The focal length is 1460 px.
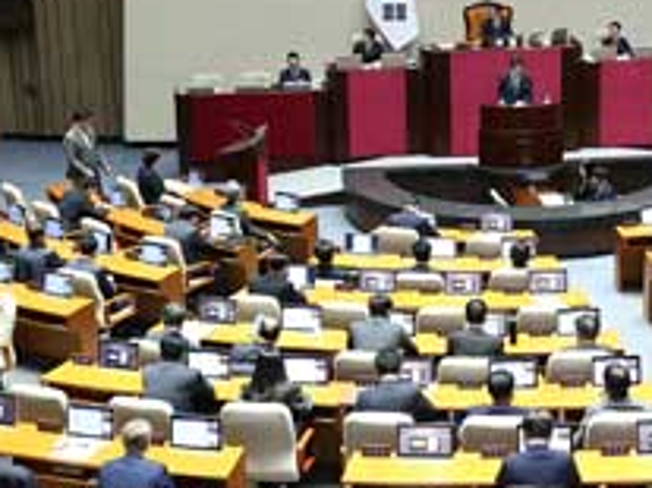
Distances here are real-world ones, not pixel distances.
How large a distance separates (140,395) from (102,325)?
2624 millimetres

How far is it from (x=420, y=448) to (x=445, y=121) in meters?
10.8

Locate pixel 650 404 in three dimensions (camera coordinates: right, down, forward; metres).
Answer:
(2.04, 1.01, 9.16)

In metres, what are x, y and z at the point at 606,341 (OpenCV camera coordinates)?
(2.12, 0.74, 11.00)

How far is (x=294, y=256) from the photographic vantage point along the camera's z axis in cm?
1499

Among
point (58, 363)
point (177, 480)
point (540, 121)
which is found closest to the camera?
point (177, 480)

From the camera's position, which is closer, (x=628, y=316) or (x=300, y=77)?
(x=628, y=316)

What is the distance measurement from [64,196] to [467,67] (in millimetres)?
6120

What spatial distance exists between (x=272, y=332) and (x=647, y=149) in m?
10.2

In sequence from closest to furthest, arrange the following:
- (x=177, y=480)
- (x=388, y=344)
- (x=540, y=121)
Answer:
(x=177, y=480), (x=388, y=344), (x=540, y=121)

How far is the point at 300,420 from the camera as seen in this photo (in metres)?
9.79

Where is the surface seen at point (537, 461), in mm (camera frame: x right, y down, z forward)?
(1140, 1165, 7930)

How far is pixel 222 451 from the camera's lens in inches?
349

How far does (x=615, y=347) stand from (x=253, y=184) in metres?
7.42

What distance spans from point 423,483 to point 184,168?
11199mm

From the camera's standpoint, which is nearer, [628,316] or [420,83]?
[628,316]

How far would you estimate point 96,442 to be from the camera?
902cm

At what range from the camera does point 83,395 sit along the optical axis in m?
10.1

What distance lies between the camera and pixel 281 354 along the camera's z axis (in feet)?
34.6

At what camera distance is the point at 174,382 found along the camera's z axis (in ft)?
31.3

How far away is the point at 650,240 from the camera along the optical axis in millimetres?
13995

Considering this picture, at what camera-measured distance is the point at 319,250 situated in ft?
40.6
